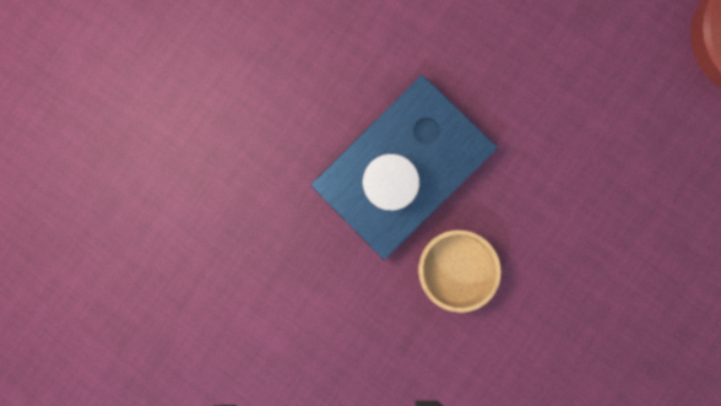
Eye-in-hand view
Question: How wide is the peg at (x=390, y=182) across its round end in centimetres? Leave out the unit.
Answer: 3.6

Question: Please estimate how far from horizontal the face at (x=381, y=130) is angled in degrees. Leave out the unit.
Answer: 0

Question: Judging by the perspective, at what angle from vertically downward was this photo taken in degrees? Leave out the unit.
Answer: 3

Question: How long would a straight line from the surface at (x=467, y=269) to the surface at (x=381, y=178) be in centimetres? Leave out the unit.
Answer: 9.0

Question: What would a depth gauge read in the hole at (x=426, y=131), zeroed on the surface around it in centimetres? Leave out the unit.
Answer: 0.6

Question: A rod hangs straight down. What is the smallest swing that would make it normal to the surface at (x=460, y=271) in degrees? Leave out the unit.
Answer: 0

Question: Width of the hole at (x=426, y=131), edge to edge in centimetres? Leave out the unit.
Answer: 1.8

